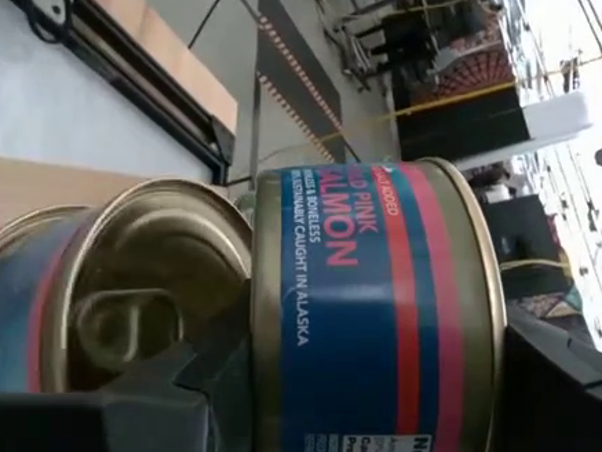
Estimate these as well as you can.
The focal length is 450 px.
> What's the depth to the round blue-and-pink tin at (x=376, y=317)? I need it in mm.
The camera is 79 millimetres from the round blue-and-pink tin at (x=376, y=317).
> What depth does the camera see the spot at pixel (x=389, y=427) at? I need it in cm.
Roughly 8.0 centimetres.
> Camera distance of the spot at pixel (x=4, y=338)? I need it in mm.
It's roughly 103 millimetres from the lens.
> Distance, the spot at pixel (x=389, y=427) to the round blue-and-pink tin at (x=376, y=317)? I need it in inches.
Somewhere around 0.8 inches.
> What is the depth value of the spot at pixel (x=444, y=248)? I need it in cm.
Close to 8.5 centimetres.
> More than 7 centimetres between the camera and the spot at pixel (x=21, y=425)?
nope
